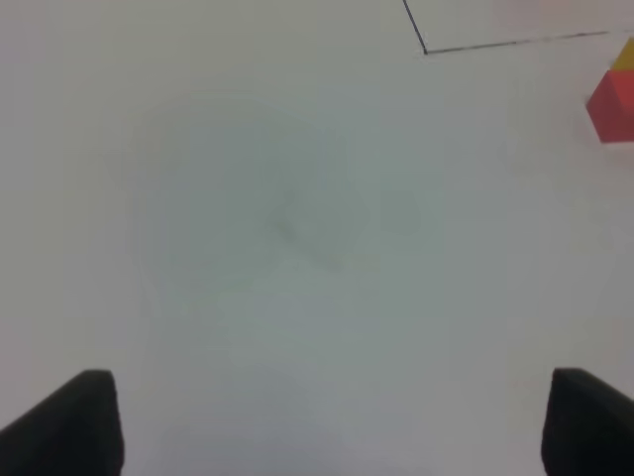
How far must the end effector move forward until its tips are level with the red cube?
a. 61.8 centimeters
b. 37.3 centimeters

b

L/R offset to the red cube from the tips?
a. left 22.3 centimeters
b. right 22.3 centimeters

b

